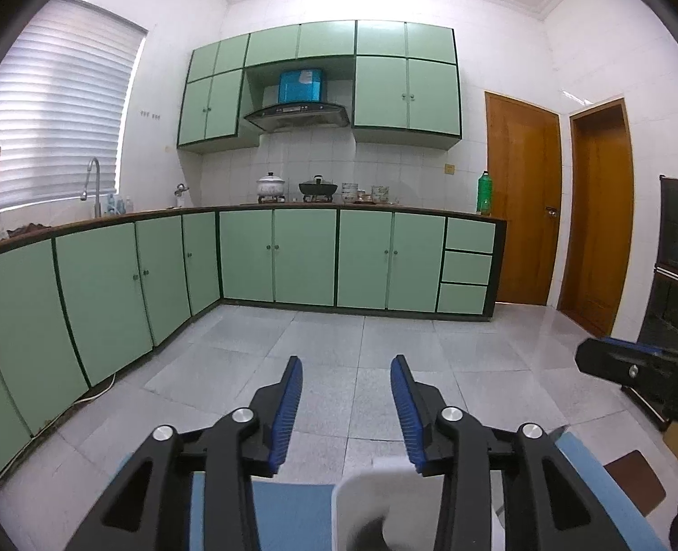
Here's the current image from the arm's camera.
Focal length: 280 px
> 8.2 ft — is the spot at (141, 241) closer than that to the camera?
yes
> I wonder if the spot at (313, 374) is further away from the camera than the spot at (185, 216).
no
> I'd like to know the distance between the spot at (185, 216) and the spot at (344, 322).
roughly 4.2 ft
